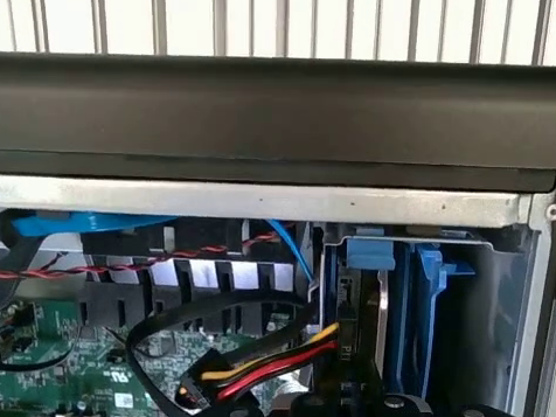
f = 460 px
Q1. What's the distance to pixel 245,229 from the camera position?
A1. It's roughly 8.5 inches from the lens.

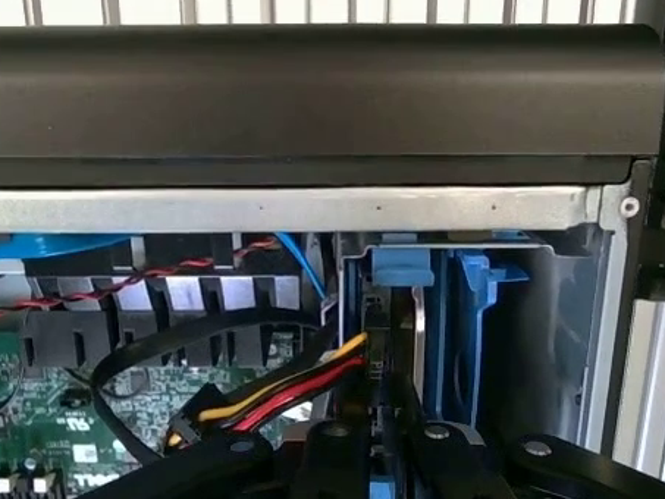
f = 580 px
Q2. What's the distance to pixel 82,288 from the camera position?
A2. It's roughly 8.7 inches from the lens.

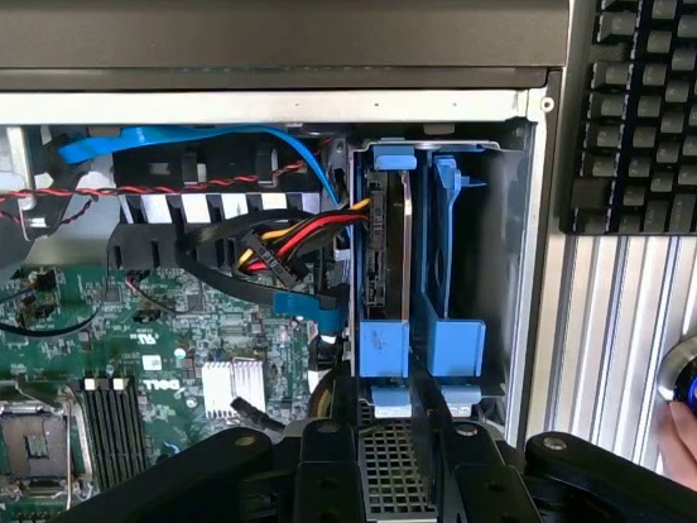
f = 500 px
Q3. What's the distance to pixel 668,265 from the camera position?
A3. It's roughly 15.1 inches from the lens.

